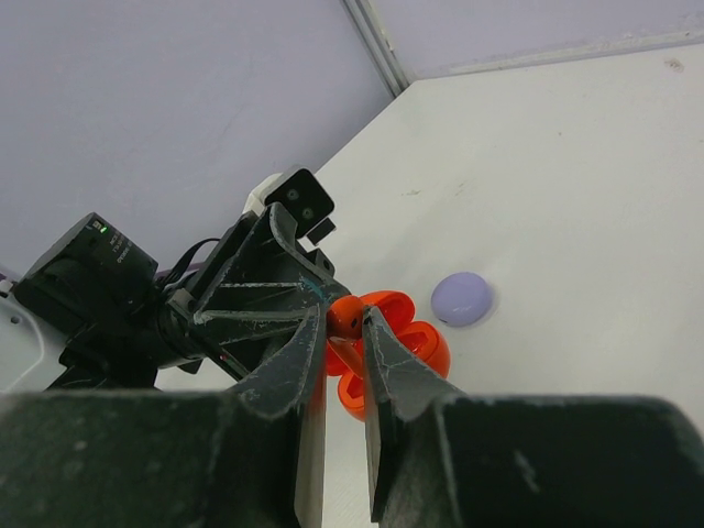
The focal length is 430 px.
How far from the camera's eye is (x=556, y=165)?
42.2 centimetres

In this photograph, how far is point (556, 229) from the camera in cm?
36.5

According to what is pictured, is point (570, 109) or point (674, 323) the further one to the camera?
point (570, 109)

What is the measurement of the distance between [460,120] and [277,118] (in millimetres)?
319

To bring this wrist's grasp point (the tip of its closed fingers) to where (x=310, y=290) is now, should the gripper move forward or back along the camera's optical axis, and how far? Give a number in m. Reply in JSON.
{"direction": "forward", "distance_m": 0.050}

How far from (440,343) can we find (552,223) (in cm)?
25.4

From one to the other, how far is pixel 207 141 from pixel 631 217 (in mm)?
600

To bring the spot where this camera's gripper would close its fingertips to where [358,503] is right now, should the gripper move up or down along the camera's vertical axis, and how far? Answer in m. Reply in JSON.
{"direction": "down", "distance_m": 0.145}

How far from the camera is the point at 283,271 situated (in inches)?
9.07

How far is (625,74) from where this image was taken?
464 mm

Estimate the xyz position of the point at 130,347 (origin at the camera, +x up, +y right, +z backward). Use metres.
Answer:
(-0.055, -0.150, -0.289)

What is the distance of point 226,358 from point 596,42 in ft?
1.80

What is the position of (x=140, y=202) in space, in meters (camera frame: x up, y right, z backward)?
(0.097, -0.330, -0.666)

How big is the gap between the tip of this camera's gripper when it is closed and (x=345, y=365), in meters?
0.03

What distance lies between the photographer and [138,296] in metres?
0.27

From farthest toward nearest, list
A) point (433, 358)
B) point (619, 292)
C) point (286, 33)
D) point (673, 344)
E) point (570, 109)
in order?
point (286, 33) > point (570, 109) > point (619, 292) > point (673, 344) > point (433, 358)

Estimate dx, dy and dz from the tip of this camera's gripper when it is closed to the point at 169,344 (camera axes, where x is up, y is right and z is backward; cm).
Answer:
(-3.4, -11.4, -12.3)

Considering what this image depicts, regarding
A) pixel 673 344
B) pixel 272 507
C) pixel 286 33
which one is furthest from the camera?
pixel 286 33

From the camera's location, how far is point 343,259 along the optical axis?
1.666 ft

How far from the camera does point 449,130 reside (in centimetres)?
58.8

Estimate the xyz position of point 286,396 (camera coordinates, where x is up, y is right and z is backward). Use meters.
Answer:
(-0.023, -0.011, -0.074)

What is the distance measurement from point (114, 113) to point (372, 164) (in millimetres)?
381

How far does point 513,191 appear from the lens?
0.43 m

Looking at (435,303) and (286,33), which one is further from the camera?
(286,33)

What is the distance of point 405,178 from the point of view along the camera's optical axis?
56.2 centimetres

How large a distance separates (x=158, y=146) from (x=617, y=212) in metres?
0.62

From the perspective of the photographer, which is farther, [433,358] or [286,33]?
[286,33]
